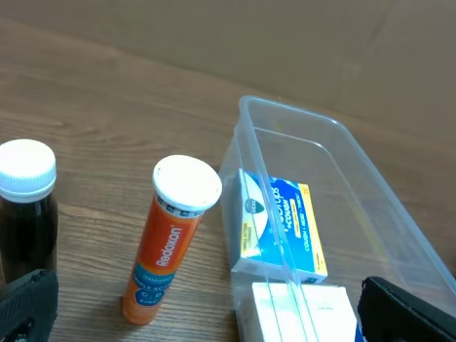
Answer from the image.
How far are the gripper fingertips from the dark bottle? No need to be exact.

5 inches.

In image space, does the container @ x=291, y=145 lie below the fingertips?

No.

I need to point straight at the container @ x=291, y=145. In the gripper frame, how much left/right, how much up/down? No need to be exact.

Right 4 inches, down 2 inches.

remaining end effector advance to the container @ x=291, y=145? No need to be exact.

11 inches.

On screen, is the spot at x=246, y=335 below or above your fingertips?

Below.

